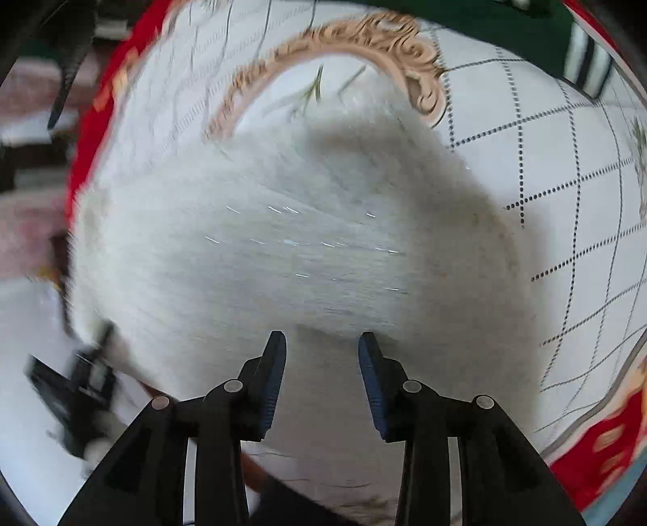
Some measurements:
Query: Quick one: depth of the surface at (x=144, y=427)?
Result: 1.8 in
